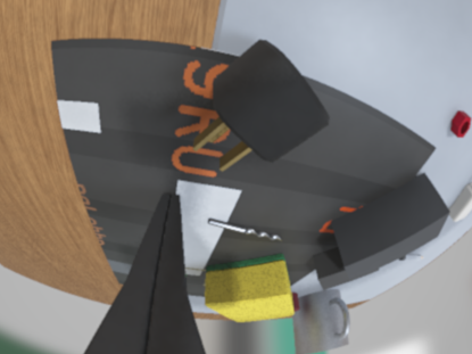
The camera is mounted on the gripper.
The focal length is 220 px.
Do we move right or left to line up with the sponge near (249,289)? Format: JSON
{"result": "right"}
Report fingertip-to-mug near (321,322) range. In millimetres, please. Format: JSON
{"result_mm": 301}
Must the end effector translate rightward to align with the block near (390,227)? Format: JSON
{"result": true}
Is the gripper more to the left than the drill bit near (240,229) is? Format: JSON
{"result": true}
How far apart are the jaw tips and the plug near (263,106)? In millimetres, please. Format: JSON
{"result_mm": 89}
How far are the gripper fingertips from the surface at (122,260)? In millimetres, please. Format: JSON
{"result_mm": 120}
